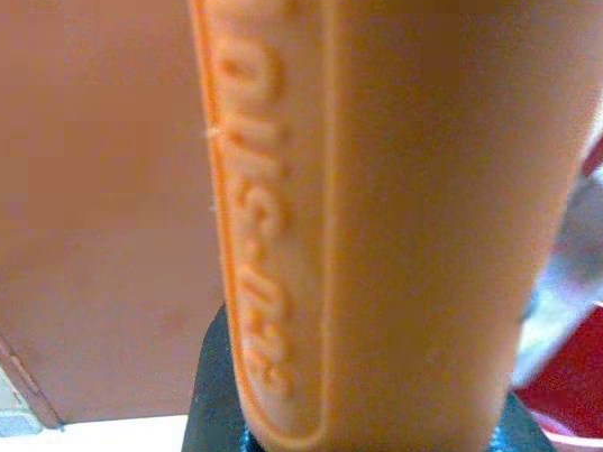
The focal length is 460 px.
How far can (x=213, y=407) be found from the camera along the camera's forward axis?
0.257ft

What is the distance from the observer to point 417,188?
2.12 inches

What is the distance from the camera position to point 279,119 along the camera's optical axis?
0.057m

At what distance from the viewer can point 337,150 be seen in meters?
0.054

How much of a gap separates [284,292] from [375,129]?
26 mm

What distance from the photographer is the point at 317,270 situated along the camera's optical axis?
0.061m

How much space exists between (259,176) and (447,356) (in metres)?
0.035

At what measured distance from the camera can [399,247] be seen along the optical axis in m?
0.057

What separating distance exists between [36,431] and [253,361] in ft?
3.921

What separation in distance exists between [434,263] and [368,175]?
1.4 centimetres

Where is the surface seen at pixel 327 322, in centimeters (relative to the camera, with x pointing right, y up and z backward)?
(0.3, -1.3, -6.3)

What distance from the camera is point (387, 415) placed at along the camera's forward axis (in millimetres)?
67

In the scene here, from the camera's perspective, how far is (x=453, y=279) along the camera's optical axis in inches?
2.32

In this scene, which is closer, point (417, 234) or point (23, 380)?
point (417, 234)

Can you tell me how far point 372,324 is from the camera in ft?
0.201

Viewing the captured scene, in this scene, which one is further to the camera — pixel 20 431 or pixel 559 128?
pixel 20 431

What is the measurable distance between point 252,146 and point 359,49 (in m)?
0.019

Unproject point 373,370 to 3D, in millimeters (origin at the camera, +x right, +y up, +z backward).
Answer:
(10, -20, -64)

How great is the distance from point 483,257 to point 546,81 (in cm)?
2.2

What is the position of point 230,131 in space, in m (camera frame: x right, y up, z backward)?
(-0.010, 0.013, -0.061)

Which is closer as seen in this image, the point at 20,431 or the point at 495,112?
the point at 495,112
